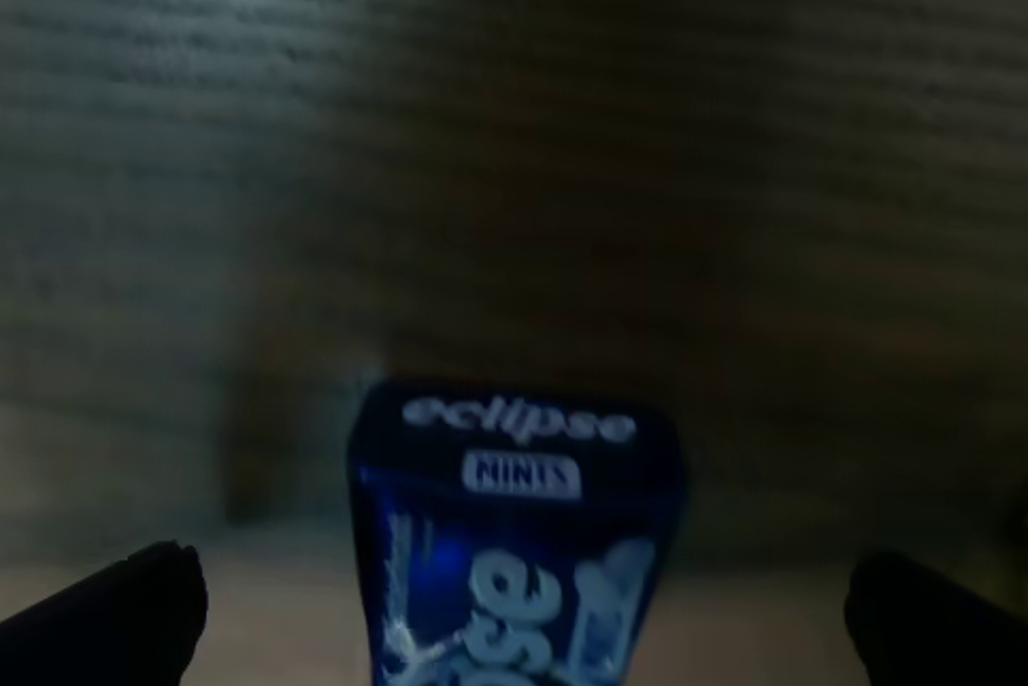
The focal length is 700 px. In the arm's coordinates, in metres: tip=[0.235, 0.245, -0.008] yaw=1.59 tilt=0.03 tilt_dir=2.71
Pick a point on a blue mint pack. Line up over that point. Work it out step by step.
Blue mint pack: pixel (511, 533)
Going straight down, the gripper lands at: (534, 550)
Offset right in the picture ≈ -0.003 m
Offset up in the picture ≈ 0.020 m
Picture right, in the arm's axes = (cos(yaw), sin(yaw)) = (cos(1.59), sin(1.59)) = (-0.019, 1.000)
Picture up, in the arm's axes = (-sin(yaw), cos(yaw)) = (-1.000, -0.019)
Move = offset right · picture right + offset up · picture up = -0.003 · (-0.019, 1.000) + 0.020 · (-1.000, -0.019) = (-0.020, -0.003) m
Goal = tip + move = (0.235, 0.245) + (-0.020, -0.003) = (0.215, 0.242) m
Length of the move = √((-0.020)² + (-0.003)²) = 0.02022 m
Lined up already (within 0.02 m)? 0.02022 ≥ 0.02, so no
